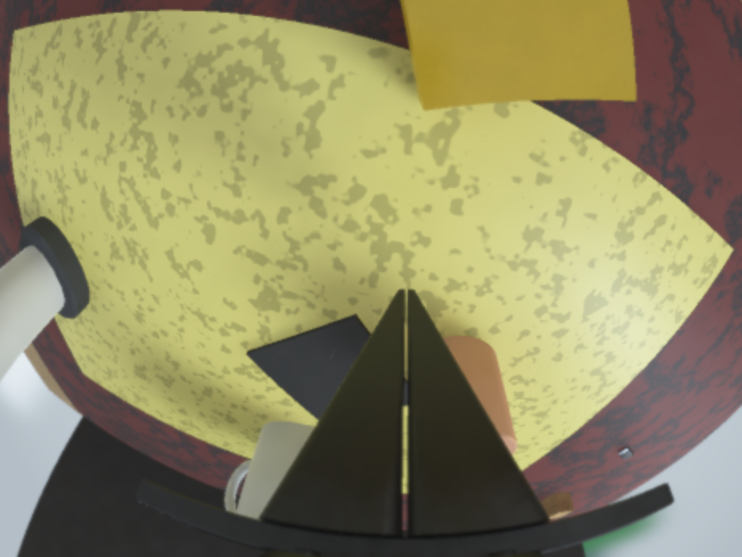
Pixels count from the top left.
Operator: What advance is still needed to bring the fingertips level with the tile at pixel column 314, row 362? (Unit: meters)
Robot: approx. 0.026 meters
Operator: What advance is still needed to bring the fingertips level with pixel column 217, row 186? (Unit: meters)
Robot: approx. 0.033 meters
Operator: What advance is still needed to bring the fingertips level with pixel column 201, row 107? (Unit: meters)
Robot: approx. 0.034 meters
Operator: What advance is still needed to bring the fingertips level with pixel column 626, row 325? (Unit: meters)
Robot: approx. 0.027 meters
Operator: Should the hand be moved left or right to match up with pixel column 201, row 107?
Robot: left
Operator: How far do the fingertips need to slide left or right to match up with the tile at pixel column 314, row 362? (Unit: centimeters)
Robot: 5.5 centimeters to the left
